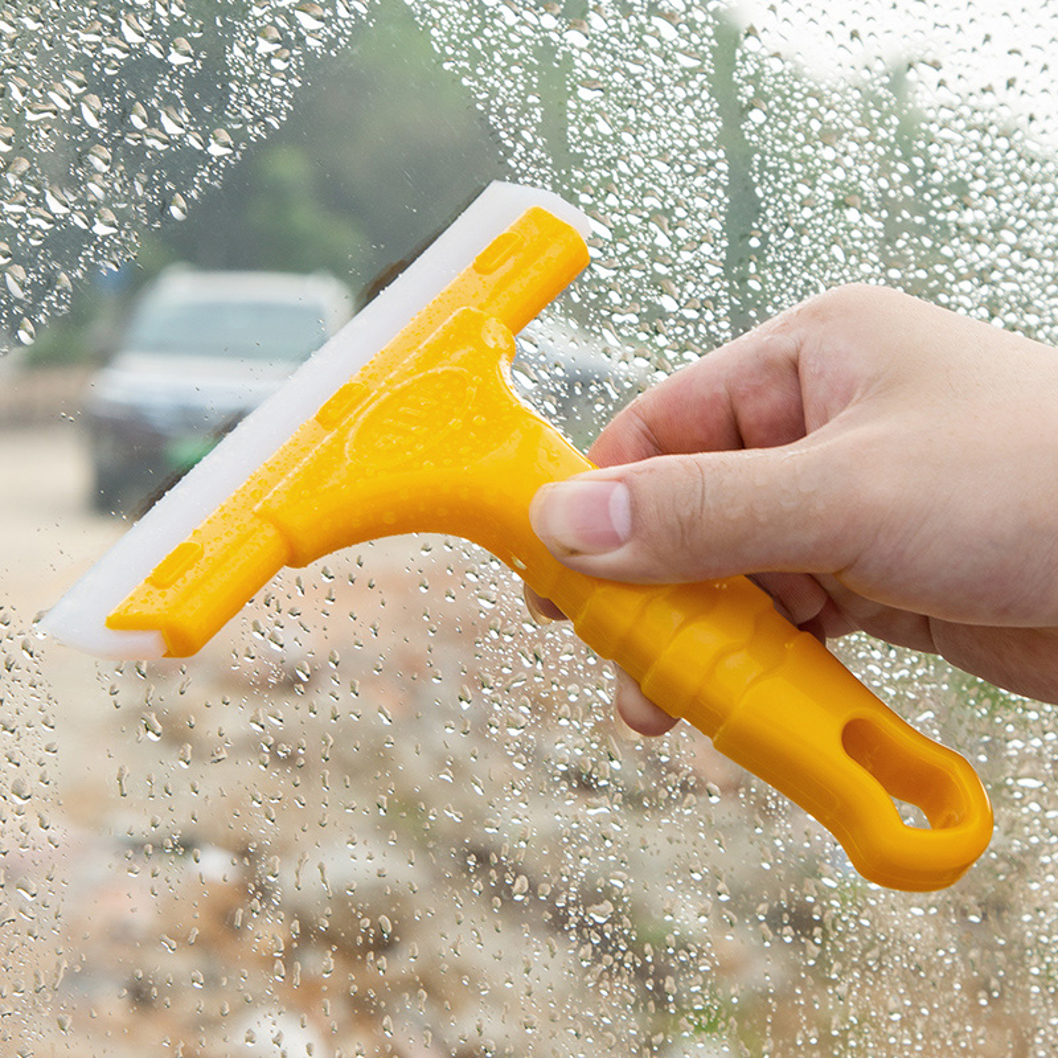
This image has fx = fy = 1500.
the point at column 205, row 672 vs the white rubber blade at column 279, row 423, which is further away
the point at column 205, row 672

I need to know which is nearer the camera, the point at column 493, row 9 or the point at column 788, row 750.
the point at column 788, row 750

Guess how far the yellow squeegee at column 479, row 482 is from the lens. Say it as you would aloud.
twelve inches

Depth reading at the point at column 151, row 341? Say it as you would aloud.
fifteen inches

How far is it from the point at column 151, row 341 over to the white rubber blade at column 279, row 423? Say it as you would aloud.
three inches

